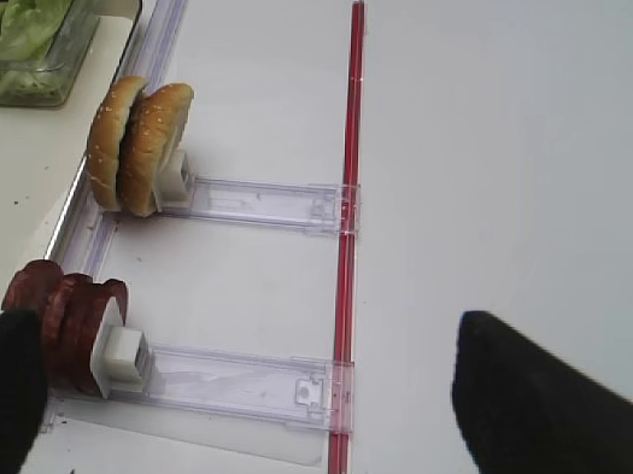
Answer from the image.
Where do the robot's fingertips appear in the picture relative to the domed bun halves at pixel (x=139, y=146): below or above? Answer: Below
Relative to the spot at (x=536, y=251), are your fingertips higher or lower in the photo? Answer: Lower
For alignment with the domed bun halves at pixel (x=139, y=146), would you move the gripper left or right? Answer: Left
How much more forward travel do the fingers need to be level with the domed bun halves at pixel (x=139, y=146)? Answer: 23.4 cm
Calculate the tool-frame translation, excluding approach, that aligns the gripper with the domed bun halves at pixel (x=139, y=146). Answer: Left: 6.4 cm, down: 2.8 cm
